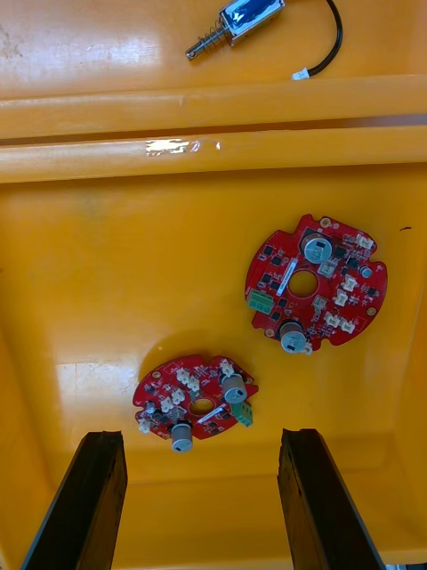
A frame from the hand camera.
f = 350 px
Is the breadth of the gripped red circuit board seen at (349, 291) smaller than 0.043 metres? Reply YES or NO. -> NO
